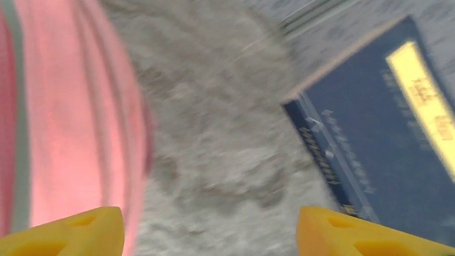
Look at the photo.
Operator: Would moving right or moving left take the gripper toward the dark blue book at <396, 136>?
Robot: right
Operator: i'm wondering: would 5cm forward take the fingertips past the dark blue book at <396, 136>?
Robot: No.
